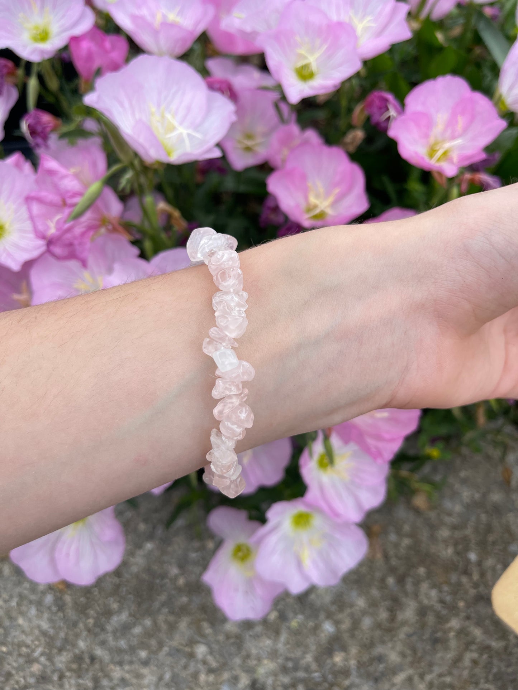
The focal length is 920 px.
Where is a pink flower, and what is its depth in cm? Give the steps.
Position in the image: (164, 109)
Edges: (96, 80), (224, 135)
Size in pixels = sqrt((224 - 96)**2 + (135 - 80)**2) = 139 px
Real size ~ 4.5 cm
Depth = focal length * real size / size in pixels = 920 * 4.5 / 139 = 29.8 cm
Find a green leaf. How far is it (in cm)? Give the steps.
Position in the image: (492, 38)
Edges: (479, 14), (504, 59)
Size in pixels = sqrt((504 - 479)**2 + (59 - 14)**2) = 51 px
Real size ~ 1.8 cm
Depth = focal length * real size / size in pixels = 920 * 1.8 / 51 = 32.5 cm
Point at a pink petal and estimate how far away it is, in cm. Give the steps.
Position in the image: (90, 548)
Edges: (62, 577), (117, 520)
Size in pixels = sqrt((117 - 62)**2 + (577 - 520)**2) = 79 px
Real size ~ 2.9 cm
Depth = focal length * real size / size in pixels = 920 * 2.9 / 79 = 33.8 cm
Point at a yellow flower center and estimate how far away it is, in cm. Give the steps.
Position in the image: (169, 130)
Edges: (149, 104), (188, 150)
Size in pixels = sqrt((188 - 149)**2 + (150 - 104)**2) = 60 px
Real size ~ 2.0 cm
Depth = focal length * real size / size in pixels = 920 * 2.0 / 60 = 30.7 cm
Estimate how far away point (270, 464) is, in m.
0.335
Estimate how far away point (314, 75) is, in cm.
30.4
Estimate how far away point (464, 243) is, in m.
0.294
